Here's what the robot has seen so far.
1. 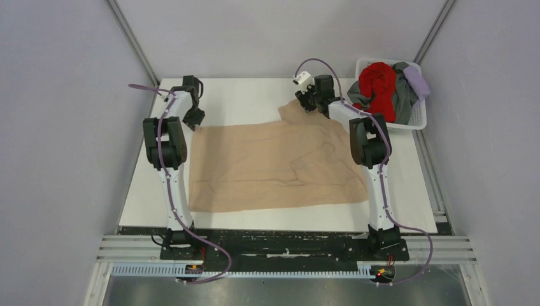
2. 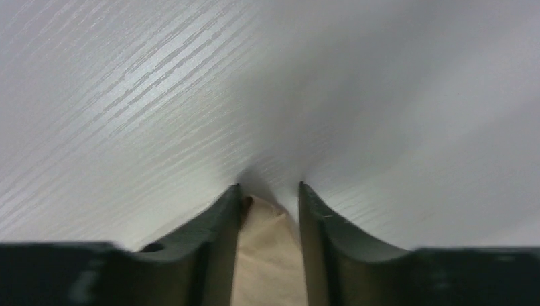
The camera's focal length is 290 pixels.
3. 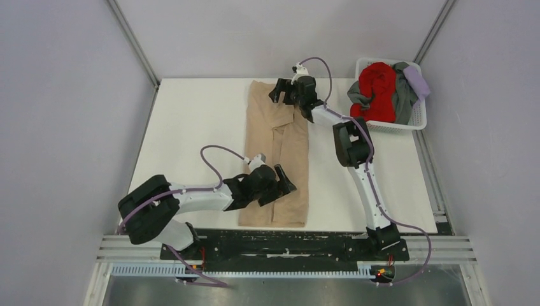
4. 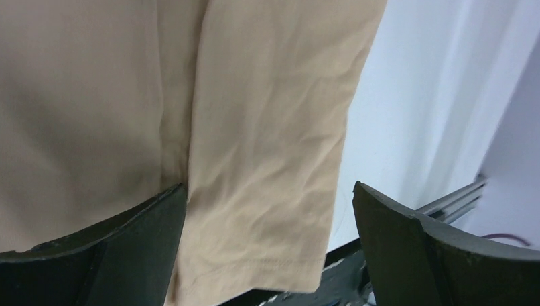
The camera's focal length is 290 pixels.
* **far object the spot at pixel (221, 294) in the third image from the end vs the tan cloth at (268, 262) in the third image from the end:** The tan cloth at (268, 262) in the third image from the end.
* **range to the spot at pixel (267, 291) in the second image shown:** 17.9cm.
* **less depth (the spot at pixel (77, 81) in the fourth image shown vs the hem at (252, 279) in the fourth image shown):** The spot at pixel (77, 81) in the fourth image shown.
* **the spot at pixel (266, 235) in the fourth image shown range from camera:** 19.7cm.
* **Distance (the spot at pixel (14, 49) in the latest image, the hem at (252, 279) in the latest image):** 17.8cm.
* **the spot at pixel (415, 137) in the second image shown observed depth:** 13.7cm.
